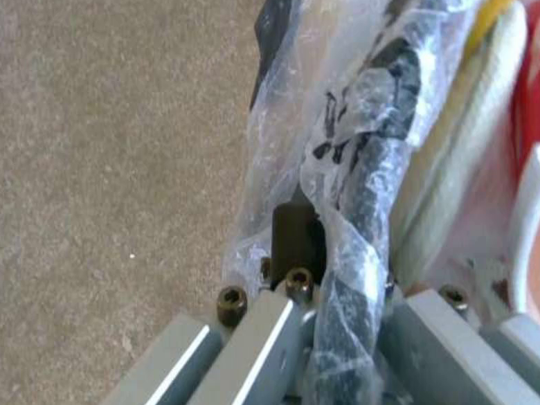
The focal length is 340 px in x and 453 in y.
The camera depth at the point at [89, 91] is 43.3cm.
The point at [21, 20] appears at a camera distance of 45.4cm.
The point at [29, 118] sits 41.8cm from the camera.
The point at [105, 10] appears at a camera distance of 46.7cm.
